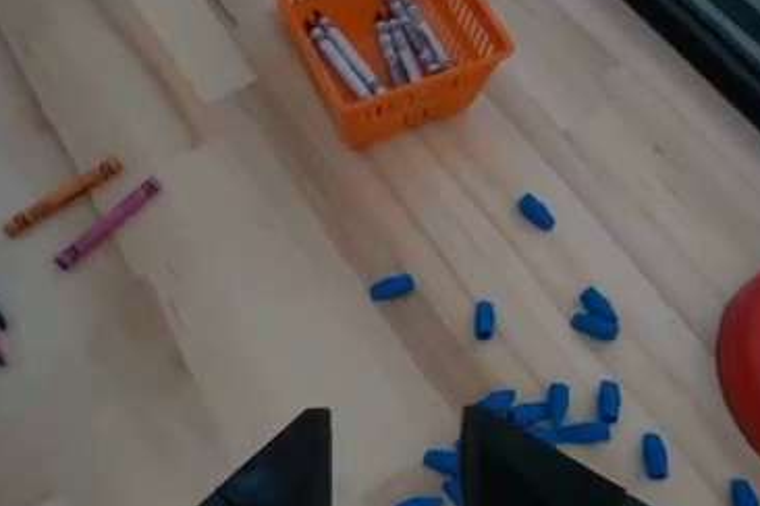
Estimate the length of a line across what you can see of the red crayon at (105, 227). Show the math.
Physical size ≈ 7.7 cm
Edges: (61, 266), (157, 183)
Apparent size = √((157 - 61)² + (266 - 183)²) = 127 px
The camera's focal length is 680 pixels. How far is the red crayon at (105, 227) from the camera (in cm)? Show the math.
Distance = focal length × physical size / apparent size = 680 × 7.7 / 127 = 41.2 cm
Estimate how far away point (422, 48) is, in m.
0.45
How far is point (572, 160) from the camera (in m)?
0.42
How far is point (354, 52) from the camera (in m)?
0.45
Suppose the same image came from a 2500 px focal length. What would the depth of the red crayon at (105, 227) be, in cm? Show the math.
Distance = focal length × physical size / apparent size = 2500 × 7.7 / 127 = 151.6 cm
